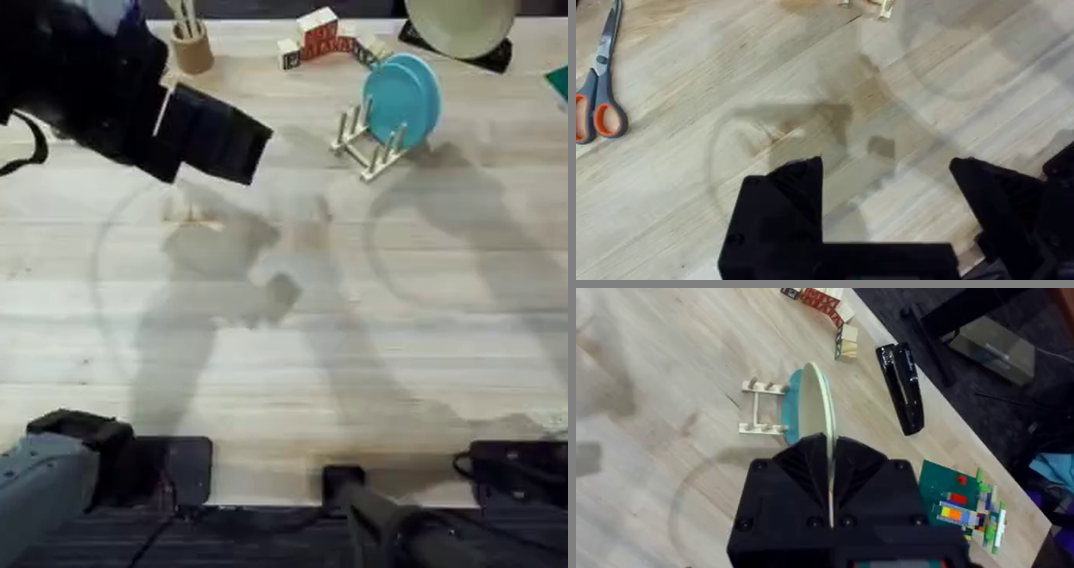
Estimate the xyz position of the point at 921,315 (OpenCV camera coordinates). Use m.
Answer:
(0.549, -0.643, 1.673)

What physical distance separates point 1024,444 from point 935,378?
86.1 cm

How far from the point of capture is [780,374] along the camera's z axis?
0.489 meters

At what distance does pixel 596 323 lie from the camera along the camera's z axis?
401 mm

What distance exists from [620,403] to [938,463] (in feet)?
1.862

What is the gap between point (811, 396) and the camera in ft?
0.755

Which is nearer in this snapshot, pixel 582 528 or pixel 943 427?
pixel 582 528

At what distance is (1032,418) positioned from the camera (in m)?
2.005

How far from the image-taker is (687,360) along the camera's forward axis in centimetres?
43.9

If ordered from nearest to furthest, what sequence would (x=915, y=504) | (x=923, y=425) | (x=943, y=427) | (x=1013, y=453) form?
(x=915, y=504) < (x=923, y=425) < (x=943, y=427) < (x=1013, y=453)

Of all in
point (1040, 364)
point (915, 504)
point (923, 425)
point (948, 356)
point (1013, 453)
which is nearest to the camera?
point (915, 504)

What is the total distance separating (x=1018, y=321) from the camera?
2.005m

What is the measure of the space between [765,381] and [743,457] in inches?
5.14

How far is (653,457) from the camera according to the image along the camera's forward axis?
1.355ft

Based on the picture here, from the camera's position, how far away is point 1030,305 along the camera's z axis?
6.757 feet

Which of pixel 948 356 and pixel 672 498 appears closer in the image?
pixel 672 498

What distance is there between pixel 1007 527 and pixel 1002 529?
18.1 cm

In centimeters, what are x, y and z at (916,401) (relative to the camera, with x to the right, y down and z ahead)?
(16.3, -4.1, 52.8)

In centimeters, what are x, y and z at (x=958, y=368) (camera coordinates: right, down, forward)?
(81.5, -34.9, 178.7)

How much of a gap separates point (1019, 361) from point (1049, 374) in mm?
555

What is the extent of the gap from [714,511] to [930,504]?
403 millimetres

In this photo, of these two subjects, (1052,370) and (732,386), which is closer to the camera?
(732,386)

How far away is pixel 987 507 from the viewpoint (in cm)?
51.7
